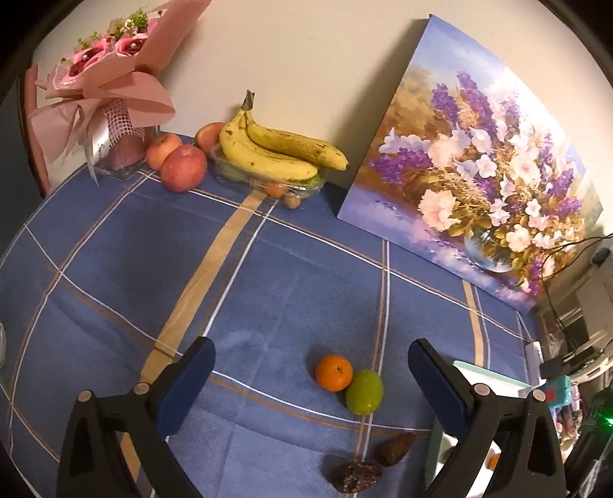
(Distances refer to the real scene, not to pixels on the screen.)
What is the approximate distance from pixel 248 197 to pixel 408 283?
284mm

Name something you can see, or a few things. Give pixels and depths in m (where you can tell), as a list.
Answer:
- pink bouquet (103,76)
- orange (333,373): 0.210 m
- leaning flower painting (479,180): 0.286 m
- green fruit (364,392): 0.203 m

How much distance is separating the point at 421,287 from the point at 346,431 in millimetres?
248

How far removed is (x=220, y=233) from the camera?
0.960 feet

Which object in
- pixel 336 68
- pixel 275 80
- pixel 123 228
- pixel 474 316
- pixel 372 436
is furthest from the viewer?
pixel 474 316

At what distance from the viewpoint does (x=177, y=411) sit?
0.209 ft

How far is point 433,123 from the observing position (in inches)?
10.02

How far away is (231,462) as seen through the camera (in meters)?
0.153

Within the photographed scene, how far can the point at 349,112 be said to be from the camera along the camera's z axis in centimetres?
32.5

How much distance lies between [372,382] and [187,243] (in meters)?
0.268

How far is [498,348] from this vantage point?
32.9 cm

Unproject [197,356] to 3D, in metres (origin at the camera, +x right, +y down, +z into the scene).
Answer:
(-0.047, 0.037, 0.085)

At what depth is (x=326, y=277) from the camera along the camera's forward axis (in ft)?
0.995

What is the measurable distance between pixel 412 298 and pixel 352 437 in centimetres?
21.5

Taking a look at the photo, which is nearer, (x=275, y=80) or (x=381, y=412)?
(x=381, y=412)

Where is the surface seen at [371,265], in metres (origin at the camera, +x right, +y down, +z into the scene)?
(0.091, -0.005, 0.340)

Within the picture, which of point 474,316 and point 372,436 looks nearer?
point 372,436

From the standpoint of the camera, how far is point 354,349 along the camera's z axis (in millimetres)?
258
